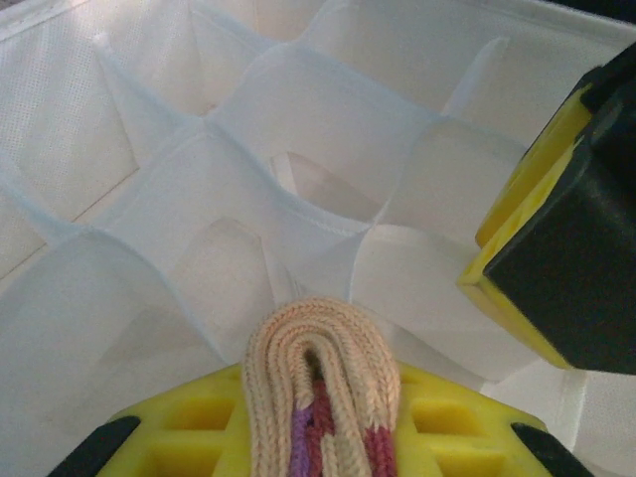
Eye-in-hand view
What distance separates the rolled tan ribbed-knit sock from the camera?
0.066 m

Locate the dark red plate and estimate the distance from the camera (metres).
not in this picture

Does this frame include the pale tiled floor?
no

